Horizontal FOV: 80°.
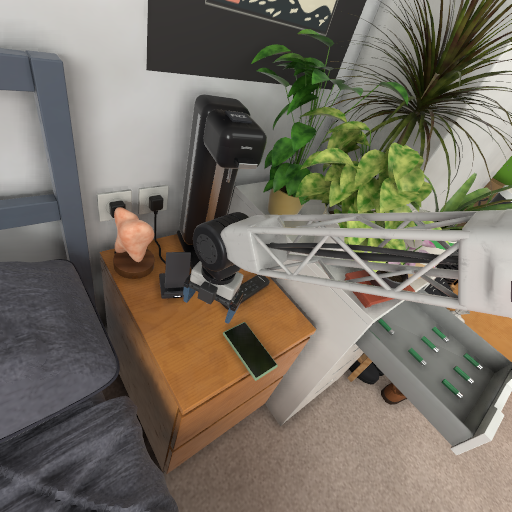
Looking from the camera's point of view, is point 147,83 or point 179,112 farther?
point 179,112

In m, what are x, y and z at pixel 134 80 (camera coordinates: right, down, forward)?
(-0.252, -0.363, 0.629)

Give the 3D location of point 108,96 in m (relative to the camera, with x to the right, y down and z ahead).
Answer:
(-0.301, -0.325, 0.620)

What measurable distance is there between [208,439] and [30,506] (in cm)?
57.1

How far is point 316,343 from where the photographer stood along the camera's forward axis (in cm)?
87.9

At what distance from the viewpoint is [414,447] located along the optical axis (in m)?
1.239

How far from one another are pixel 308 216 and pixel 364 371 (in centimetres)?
117.0

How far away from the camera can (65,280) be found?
2.052 feet

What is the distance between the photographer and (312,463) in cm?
109.7

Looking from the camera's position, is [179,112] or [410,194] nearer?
[410,194]

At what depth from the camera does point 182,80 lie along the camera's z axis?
68.8 centimetres

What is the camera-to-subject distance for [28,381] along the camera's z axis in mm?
460

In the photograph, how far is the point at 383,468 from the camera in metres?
1.149

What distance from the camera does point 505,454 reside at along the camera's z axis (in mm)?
1322

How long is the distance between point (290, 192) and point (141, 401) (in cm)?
76.5

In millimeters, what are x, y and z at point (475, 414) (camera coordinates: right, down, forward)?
(498, 360, 690)

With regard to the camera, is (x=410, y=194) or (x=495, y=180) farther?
(x=495, y=180)

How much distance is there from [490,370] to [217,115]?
3.206 feet

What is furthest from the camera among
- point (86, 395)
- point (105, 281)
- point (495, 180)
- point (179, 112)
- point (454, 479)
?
point (495, 180)

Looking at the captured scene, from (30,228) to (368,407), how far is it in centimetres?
138.0

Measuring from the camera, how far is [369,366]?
1.399 meters

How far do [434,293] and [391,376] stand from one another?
83.3 cm

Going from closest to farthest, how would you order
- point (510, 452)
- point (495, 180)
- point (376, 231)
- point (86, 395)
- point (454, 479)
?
point (376, 231), point (86, 395), point (454, 479), point (510, 452), point (495, 180)
